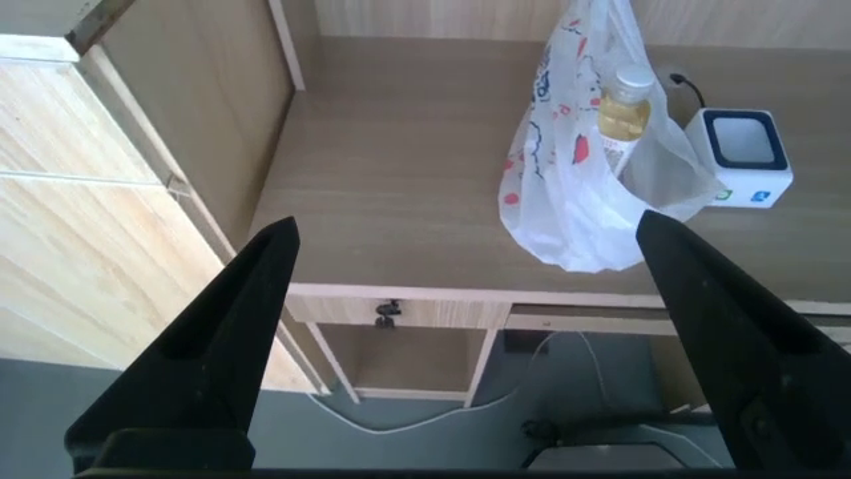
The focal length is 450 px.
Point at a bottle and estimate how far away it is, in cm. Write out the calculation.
Pixel: (625, 105)
Endpoints: (599, 112), (645, 125)
Size in pixels = √((645 − 599)² + (125 − 112)²) = 48 px
Actual size ≈ 4.5 cm
Depth = focal length × actual size / size in pixels = 450 × 4.5 / 48 = 42.2 cm
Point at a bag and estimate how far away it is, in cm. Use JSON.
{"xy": [572, 212], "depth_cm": 42.5}
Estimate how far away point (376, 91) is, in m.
0.641
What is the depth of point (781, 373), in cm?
7.7
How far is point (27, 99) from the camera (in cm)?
33.0
